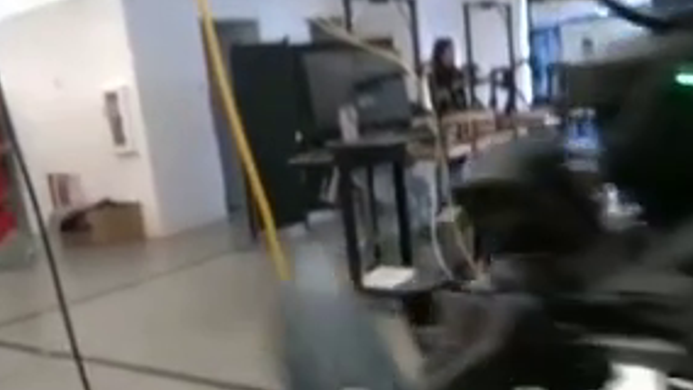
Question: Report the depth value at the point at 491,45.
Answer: 5.78m

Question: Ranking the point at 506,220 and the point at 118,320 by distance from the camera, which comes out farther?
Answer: The point at 118,320

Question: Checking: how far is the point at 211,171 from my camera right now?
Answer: 6.98m

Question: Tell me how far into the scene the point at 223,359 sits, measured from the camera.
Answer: 3.86m

